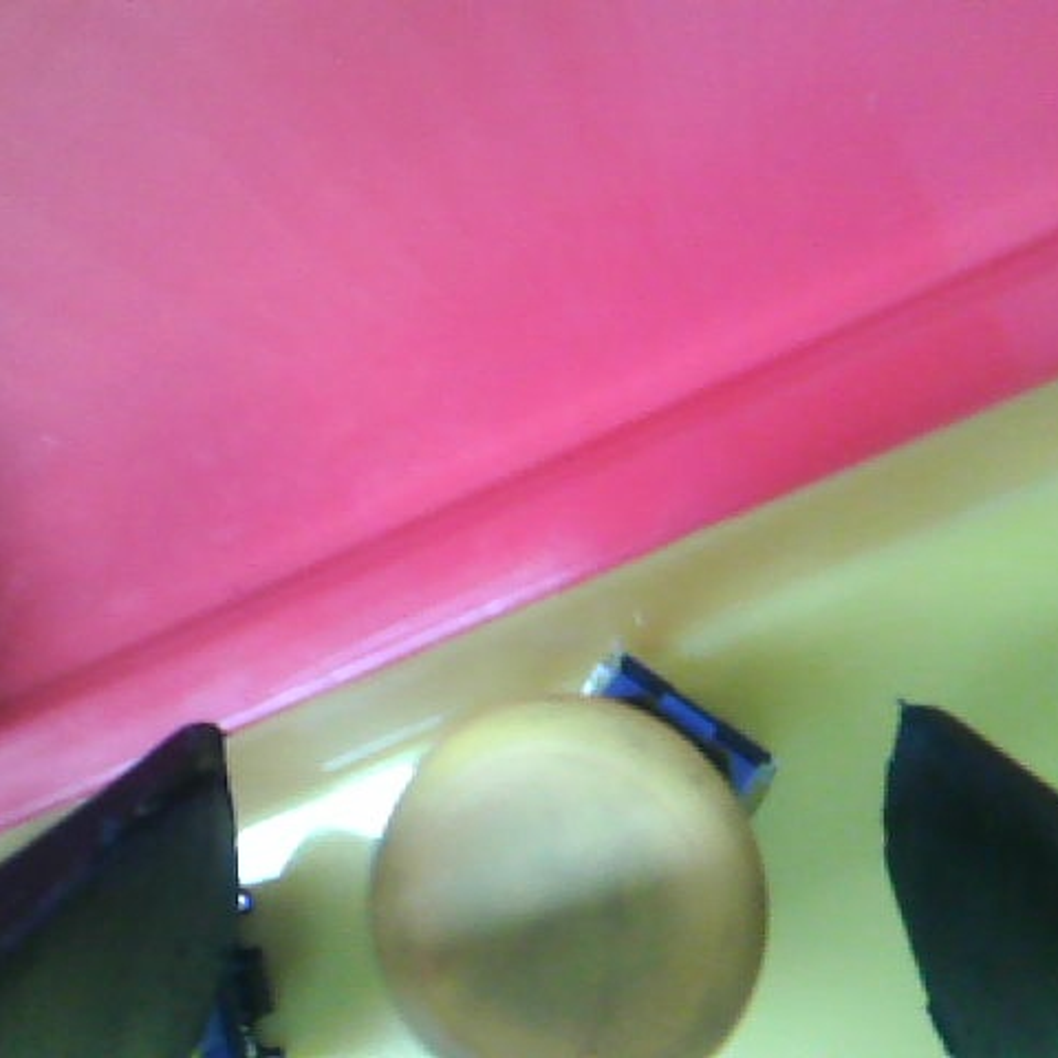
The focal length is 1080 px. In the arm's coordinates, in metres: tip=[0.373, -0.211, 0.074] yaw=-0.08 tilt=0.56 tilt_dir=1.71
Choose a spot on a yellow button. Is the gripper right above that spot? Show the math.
Yellow button: at (569, 871)
Where the gripper would land: (582, 801)
Offset right in the picture ~ 0.000 m
Offset up in the picture ~ -0.005 m
Picture right, in the arm's axes = (cos(yaw), sin(yaw)) = (cos(-0.08), sin(-0.08)) = (0.997, -0.080)
Picture up, in the arm's axes = (-sin(yaw), cos(yaw)) = (0.080, 0.997)
Move = offset right * picture right + offset up * picture up = 0.000 * (0.997, -0.080) + (-0.005) * (0.080, 0.997) = (0.000, -0.005) m
Goal = tip + move = (0.373, -0.211) + (0.000, -0.005) = (0.373, -0.216) m
Length of the move = sqrt(0.000**2 + (-0.005)**2) = 0.005 m
Lined up (within 0.02 m)? 0.005 < 0.02, so yes
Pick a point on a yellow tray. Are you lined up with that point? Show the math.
Yellow tray: at (1003, 574)
Where the gripper would land: (582, 801)
Offset right in the picture ~ 0.059 m
Offset up in the picture ~ 0.030 m
Picture right, in the arm's axes = (cos(yaw), sin(yaw)) = (cos(-0.08), sin(-0.08)) = (0.997, -0.080)
Picture up, in the arm's axes = (-sin(yaw), cos(yaw)) = (0.080, 0.997)
Move = offset right * picture right + offset up * picture up = 0.059 * (0.997, -0.080) + 0.030 * (0.080, 0.997) = (0.061, 0.025) m
Goal = tip + move = (0.373, -0.211) + (0.061, 0.025) = (0.434, -0.186) m
Length of the move = sqrt(0.061**2 + 0.025**2) = 0.066 m
Lined up (within 0.02 m)? 0.066 >= 0.02, so no
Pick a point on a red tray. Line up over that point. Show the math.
Red tray: at (408, 285)
Where the gripper would land: (582, 801)
Offset right in the picture ~ -0.037 m
Offset up in the picture ~ 0.085 m
Picture right, in the arm's axes = (cos(yaw), sin(yaw)) = (cos(-0.08), sin(-0.08)) = (0.997, -0.080)
Picture up, in the arm's axes = (-sin(yaw), cos(yaw)) = (0.080, 0.997)
Move = offset right * picture right + offset up * picture up = -0.037 * (0.997, -0.080) + 0.085 * (0.080, 0.997) = (-0.030, 0.088) m
Goal = tip + move = (0.373, -0.211) + (-0.030, 0.088) = (0.343, -0.123) m
Length of the move = sqrt((-0.030)**2 + 0.088**2) = 0.093 m
Already lined up (within 0.02 m)? 0.093 >= 0.02, so no
